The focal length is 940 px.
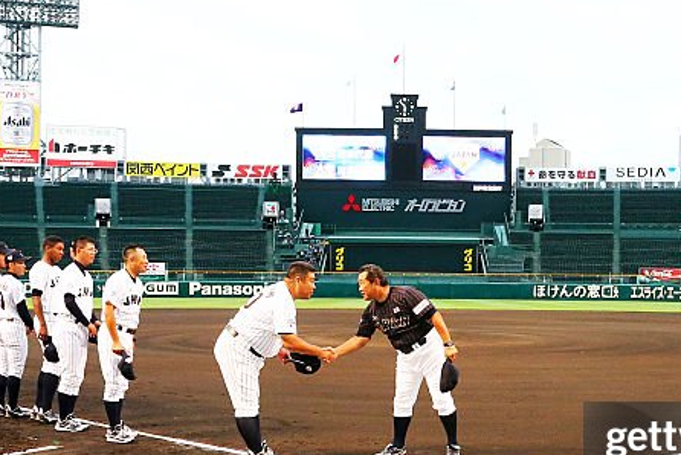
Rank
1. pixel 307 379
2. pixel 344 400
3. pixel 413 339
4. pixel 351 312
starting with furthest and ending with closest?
pixel 351 312 → pixel 307 379 → pixel 344 400 → pixel 413 339

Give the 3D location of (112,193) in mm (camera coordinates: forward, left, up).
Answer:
(68322, 15784, 2249)

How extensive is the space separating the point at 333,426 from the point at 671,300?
41.9m

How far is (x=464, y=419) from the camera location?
12917mm

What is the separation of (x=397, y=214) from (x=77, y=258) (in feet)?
152

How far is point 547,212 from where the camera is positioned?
219 feet

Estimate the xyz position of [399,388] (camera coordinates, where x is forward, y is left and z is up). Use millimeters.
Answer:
(10032, -636, -1735)

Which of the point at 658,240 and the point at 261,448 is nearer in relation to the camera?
the point at 261,448

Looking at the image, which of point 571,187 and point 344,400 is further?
point 571,187

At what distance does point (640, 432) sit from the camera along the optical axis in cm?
1141

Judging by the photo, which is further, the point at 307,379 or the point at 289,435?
the point at 307,379

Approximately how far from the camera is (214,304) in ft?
156

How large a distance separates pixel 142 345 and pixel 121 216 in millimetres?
43165

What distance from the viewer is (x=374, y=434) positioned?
469 inches

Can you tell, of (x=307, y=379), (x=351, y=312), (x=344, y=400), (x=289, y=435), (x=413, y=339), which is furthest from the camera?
(x=351, y=312)

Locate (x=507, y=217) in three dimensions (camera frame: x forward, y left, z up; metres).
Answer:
(60.07, -10.75, 0.60)

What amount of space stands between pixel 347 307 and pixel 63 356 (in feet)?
108

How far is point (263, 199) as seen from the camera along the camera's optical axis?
225ft

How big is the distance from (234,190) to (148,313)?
30179mm

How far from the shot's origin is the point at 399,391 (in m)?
10.1

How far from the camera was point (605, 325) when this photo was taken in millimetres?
32877

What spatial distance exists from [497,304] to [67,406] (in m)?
37.6

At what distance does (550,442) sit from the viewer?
1108 cm
